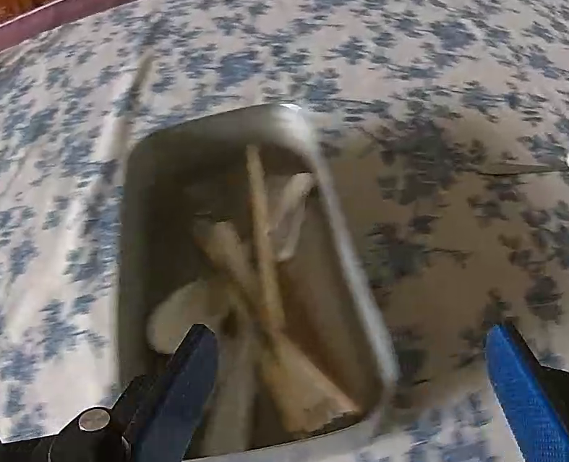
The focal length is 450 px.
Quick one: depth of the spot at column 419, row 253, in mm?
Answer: 265
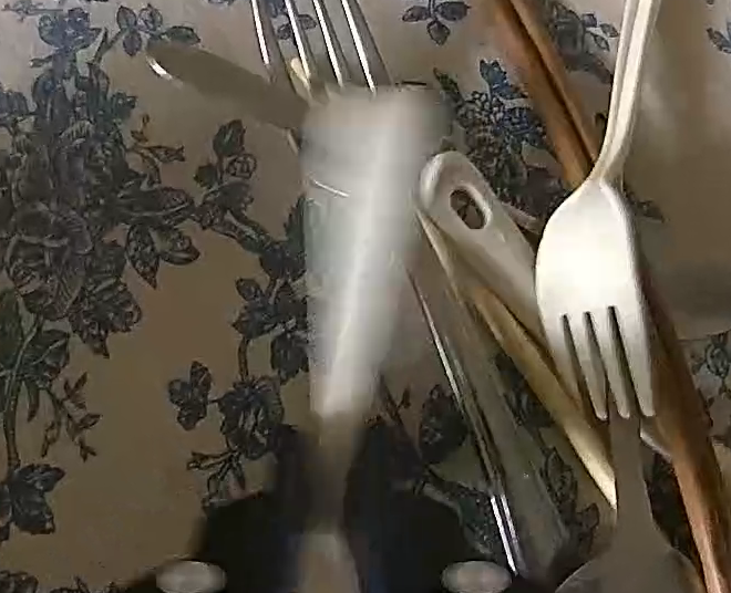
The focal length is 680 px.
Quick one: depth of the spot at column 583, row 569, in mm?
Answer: 120
